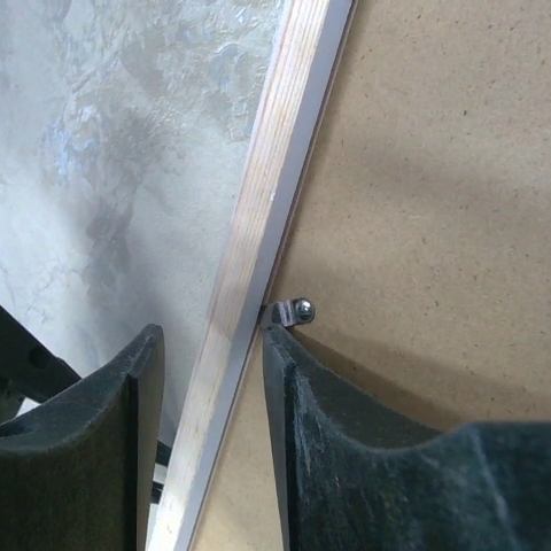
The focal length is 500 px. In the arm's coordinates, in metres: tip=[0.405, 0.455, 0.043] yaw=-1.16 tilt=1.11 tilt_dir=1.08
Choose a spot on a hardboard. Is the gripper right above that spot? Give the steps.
Hardboard: at (488, 261)
Spot straight below the gripper: (232, 331)
Gap right in the picture ≈ 0.071 m
Gap up in the picture ≈ 0.026 m
Picture right, in the arm's axes = (cos(yaw), sin(yaw)) = (cos(-1.16), sin(-1.16)) = (0.399, -0.917)
Picture up, in the arm's axes = (-sin(yaw), cos(yaw)) = (0.917, 0.399)
Move = gap right × picture right + gap up × picture up = 0.071 × (0.399, -0.917) + 0.026 × (0.917, 0.399) = (0.052, -0.055) m
Target = tip + move = (0.405, 0.455) + (0.052, -0.055) = (0.457, 0.400) m
Distance to move = √(0.052² + (-0.055)²) = 0.076 m
Lined up (within 0.02 m)? 0.076 ≥ 0.02, so no
